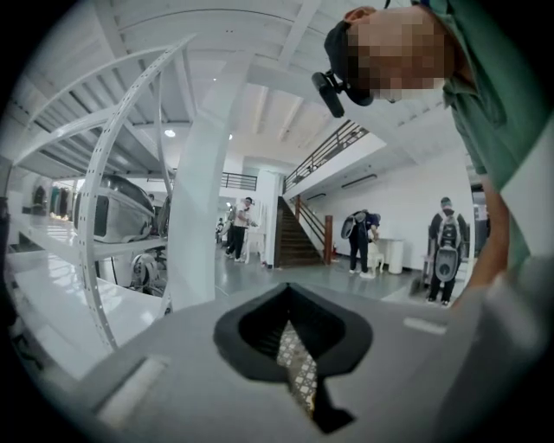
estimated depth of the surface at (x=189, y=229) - 2 ft.
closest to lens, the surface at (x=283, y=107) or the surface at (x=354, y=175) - The surface at (x=354, y=175).
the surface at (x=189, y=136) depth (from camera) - 2 ft.
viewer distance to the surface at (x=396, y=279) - 6 ft.
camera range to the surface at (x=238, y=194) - 19 ft.
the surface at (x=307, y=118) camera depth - 16 ft.
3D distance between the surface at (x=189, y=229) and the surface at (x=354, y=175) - 13 ft.
